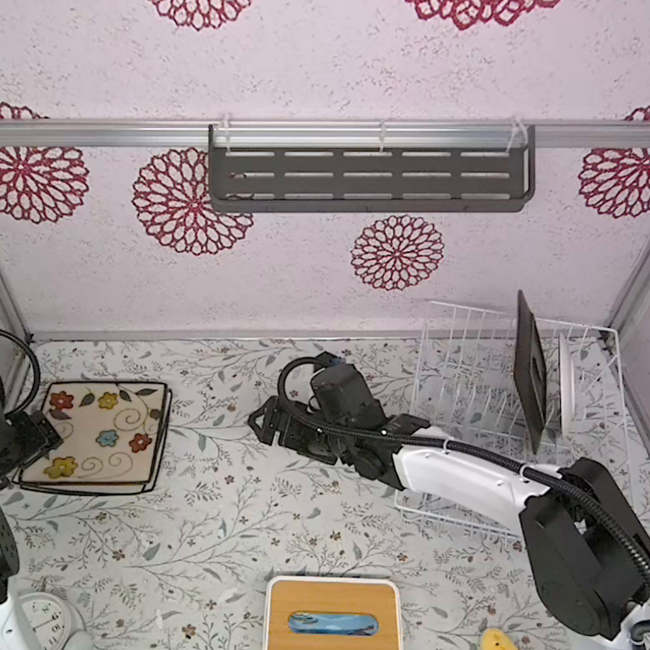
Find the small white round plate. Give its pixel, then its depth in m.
(568, 380), 0.989 m
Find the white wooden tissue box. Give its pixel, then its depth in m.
(313, 626), 0.854 m
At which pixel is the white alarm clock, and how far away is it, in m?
(57, 626), 0.837 m
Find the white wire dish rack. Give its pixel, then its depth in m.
(546, 395), 1.072 m
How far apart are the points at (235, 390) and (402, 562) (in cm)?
43.1
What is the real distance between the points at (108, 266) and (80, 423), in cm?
29.5
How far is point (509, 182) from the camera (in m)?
0.955
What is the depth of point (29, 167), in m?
0.997
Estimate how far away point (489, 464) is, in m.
0.604
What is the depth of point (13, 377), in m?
1.230
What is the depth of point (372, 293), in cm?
122.3
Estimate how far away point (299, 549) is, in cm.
95.2
